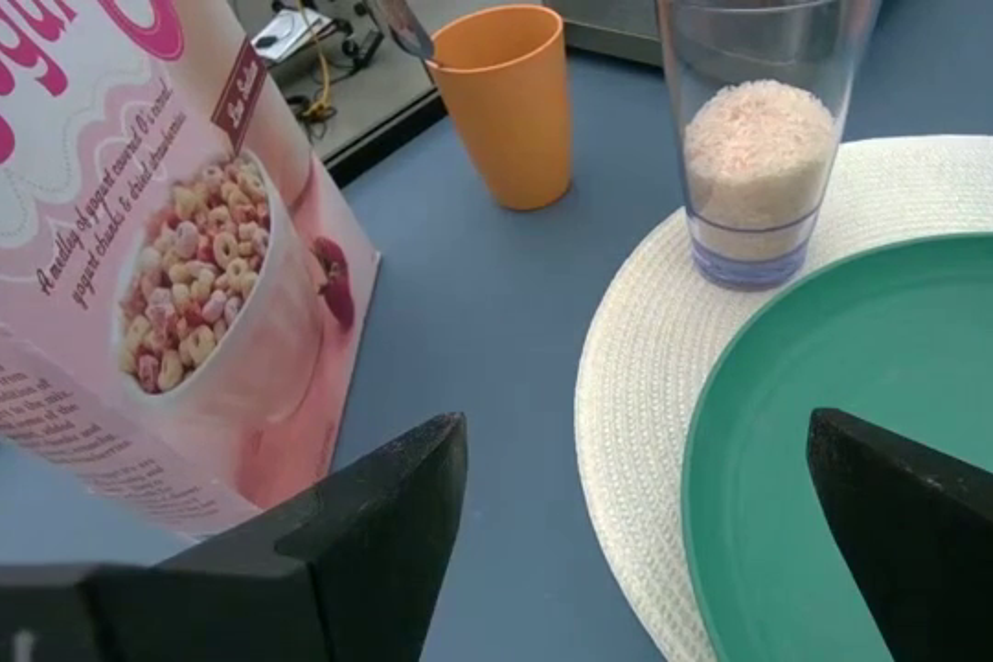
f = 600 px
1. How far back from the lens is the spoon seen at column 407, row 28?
29.4 cm
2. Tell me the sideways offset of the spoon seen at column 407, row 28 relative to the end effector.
9.6 cm left
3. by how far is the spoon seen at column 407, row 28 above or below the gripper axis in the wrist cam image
10.0 cm up
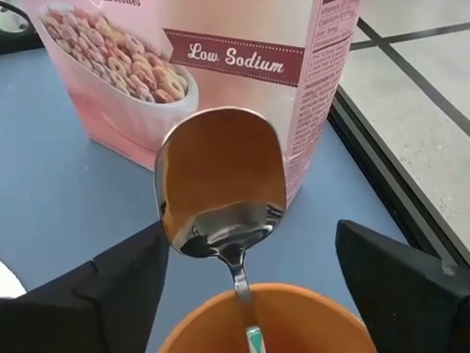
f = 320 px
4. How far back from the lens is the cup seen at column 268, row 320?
11.3 cm
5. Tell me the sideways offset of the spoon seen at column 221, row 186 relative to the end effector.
1.0 cm left
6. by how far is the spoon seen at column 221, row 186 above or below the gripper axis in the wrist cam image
2.3 cm up
